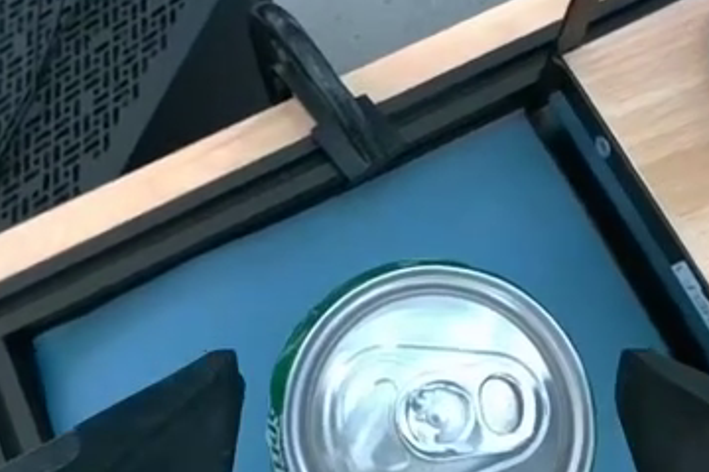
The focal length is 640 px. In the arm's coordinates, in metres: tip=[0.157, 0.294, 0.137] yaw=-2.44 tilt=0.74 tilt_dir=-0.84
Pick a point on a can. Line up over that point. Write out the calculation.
Can: at (438, 421)
Going straight down, the gripper lands at: (428, 384)
Gap right in the image ~ 0.001 m
Gap up in the image ~ -0.006 m
Image right, in the arm's axes = (cos(yaw), sin(yaw)) = (cos(-2.44), sin(-2.44)) = (-0.764, -0.645)
Image up, in the arm's axes = (-sin(yaw), cos(yaw)) = (0.645, -0.764)
Move = gap right * image right + gap up * image up = 0.001 * (-0.764, -0.645) + (-0.006) * (0.645, -0.764) = (-0.005, 0.004) m
Goal = tip + move = (0.157, 0.294) + (-0.005, 0.004) = (0.152, 0.298) m
Distance to move = sqrt((-0.005)**2 + 0.004**2) = 0.006 m
Already lined up (within 0.02 m)? 0.006 < 0.02, so yes
